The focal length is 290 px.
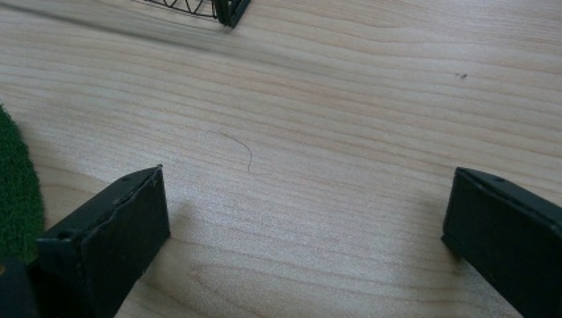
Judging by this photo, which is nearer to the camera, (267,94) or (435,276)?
(435,276)

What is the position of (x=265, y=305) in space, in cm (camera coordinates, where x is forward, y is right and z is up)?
(8.6, -0.4, -4.4)

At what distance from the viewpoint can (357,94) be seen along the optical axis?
0.395 feet

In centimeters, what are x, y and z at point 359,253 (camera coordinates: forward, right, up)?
(9.2, 2.6, -3.1)

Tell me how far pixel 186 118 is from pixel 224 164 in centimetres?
2.7

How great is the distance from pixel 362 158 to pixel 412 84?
0.04 meters

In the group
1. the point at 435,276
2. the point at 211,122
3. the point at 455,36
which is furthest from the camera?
the point at 455,36

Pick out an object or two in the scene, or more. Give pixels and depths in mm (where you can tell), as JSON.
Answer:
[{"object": "wire basket", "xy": [219, 7]}, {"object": "sponge", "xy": [16, 192], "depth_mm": 94}]

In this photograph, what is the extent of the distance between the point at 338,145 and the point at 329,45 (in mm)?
52

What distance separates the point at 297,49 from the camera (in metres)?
0.13

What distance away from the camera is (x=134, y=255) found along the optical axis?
69 millimetres

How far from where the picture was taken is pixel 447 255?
0.302 ft

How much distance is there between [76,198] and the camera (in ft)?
0.33

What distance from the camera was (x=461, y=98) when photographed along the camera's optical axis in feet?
0.39

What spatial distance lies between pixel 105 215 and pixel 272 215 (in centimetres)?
5.2

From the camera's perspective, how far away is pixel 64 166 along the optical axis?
107mm

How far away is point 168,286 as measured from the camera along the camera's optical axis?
89 millimetres

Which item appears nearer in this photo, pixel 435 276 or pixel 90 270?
pixel 90 270
